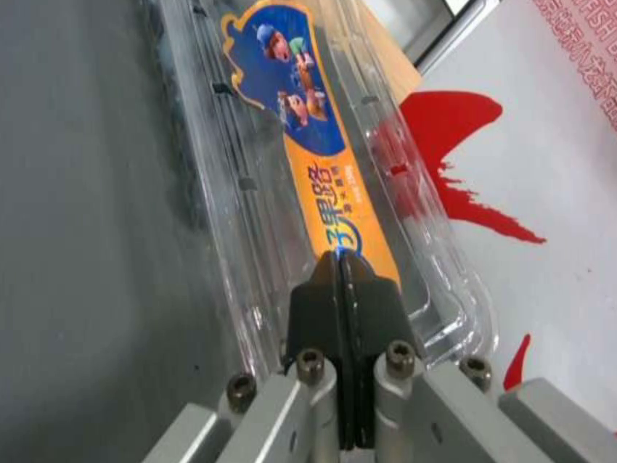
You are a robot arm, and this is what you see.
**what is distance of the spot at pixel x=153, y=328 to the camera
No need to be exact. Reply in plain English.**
The depth is 5 inches.

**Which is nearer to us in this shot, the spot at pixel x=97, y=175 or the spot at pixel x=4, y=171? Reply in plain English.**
The spot at pixel x=4, y=171 is nearer the lens.

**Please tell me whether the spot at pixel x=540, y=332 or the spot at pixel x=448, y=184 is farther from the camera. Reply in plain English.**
The spot at pixel x=448, y=184, I'd say.

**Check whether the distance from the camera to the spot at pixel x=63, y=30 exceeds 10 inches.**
No.

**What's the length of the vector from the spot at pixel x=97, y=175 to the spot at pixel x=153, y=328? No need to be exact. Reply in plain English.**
Approximately 2 inches.

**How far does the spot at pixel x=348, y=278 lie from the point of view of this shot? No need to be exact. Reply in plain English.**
Around 5 inches.

